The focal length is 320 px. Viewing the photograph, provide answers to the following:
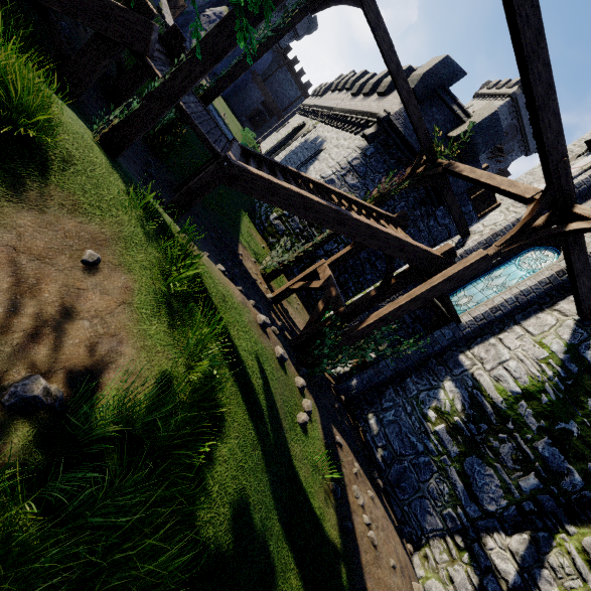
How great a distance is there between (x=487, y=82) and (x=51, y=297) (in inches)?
2986

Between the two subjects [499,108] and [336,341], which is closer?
[336,341]

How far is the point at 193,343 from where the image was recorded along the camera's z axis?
407 centimetres

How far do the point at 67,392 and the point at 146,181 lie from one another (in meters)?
5.49

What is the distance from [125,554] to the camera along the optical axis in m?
2.10

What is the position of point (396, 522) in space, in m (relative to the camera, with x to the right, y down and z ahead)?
(2.57, 5.79, 8.17)

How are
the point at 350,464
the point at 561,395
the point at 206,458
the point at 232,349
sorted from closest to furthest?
the point at 206,458, the point at 232,349, the point at 350,464, the point at 561,395

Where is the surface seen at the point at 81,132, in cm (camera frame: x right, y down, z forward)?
(-302, -229, 453)

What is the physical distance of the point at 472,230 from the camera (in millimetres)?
13375

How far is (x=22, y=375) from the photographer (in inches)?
104

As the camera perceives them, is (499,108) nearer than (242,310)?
No

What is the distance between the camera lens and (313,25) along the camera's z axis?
49.2m

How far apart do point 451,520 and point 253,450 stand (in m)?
7.50

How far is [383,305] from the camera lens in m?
12.7

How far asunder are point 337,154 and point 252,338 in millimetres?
15221

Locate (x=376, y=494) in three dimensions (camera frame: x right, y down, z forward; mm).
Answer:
(1916, 4755, 7629)

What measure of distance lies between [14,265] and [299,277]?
9.29 m

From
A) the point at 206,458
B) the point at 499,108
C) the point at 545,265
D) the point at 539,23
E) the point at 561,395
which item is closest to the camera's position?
the point at 206,458

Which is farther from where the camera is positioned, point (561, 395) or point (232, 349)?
point (561, 395)

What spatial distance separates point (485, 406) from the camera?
8.60 metres

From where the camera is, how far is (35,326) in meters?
3.01

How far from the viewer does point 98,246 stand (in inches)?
155

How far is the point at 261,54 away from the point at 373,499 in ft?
39.7
